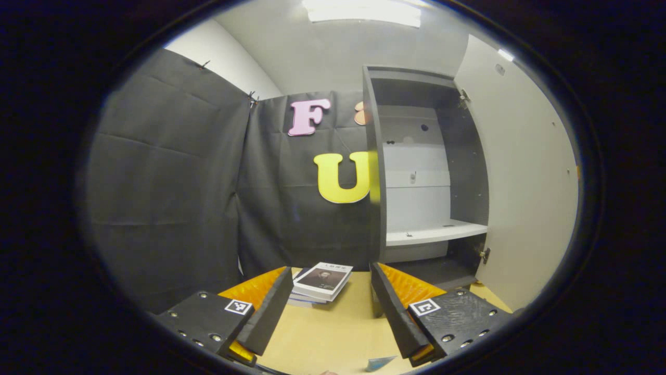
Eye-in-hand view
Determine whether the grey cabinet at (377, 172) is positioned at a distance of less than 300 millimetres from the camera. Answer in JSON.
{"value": false}

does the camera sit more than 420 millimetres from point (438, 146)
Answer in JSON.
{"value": true}

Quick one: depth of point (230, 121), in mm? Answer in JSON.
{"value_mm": 961}

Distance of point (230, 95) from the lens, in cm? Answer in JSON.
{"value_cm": 91.9}

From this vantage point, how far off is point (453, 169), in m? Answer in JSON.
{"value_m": 0.604}

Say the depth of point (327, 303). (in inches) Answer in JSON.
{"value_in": 20.7}

